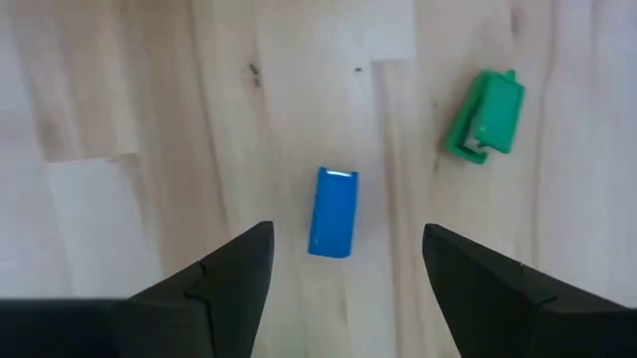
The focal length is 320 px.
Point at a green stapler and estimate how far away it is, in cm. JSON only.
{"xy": [486, 117], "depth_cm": 12.4}
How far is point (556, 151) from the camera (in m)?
0.147
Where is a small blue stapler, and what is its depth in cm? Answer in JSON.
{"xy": [333, 211], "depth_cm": 13.4}
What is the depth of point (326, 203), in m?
0.134
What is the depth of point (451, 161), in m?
0.147
